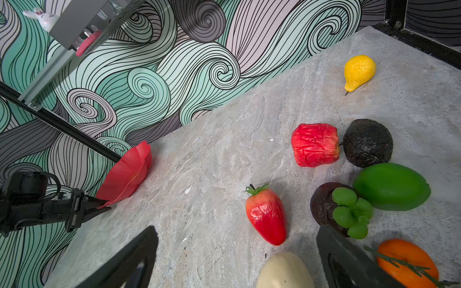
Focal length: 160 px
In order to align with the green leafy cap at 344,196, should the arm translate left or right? right
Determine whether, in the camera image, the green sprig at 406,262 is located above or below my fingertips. below
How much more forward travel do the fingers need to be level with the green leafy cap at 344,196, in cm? 7.3
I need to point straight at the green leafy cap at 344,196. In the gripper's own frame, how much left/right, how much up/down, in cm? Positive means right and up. (12.1, -4.5)
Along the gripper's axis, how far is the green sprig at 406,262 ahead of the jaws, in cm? 2.2
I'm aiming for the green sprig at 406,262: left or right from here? right
